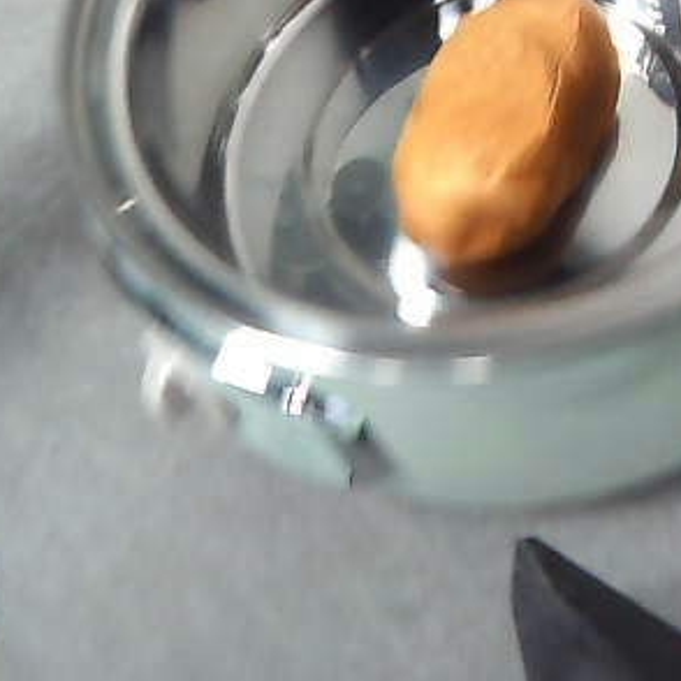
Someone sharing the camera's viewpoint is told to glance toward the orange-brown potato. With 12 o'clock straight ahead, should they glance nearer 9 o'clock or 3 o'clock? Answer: 3 o'clock.
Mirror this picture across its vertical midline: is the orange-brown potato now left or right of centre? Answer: Left.
